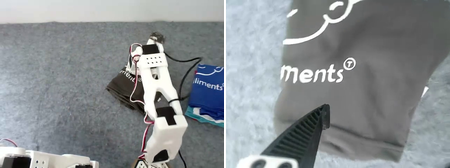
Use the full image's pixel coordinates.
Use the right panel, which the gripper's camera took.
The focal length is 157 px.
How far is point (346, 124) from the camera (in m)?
0.192
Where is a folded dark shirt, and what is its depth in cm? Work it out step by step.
Location: (366, 70)
Edge pixels: (281, 76), (427, 81)
Span in pixels = sqrt((427 - 281)^2 + (81 - 76)^2) = 146 px
Real span ≈ 16.2 cm
Depth = focal length * real span / span in pixels = 157 * 16.2 / 146 = 17.4 cm
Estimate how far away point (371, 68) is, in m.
0.161
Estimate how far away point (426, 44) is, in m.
0.150
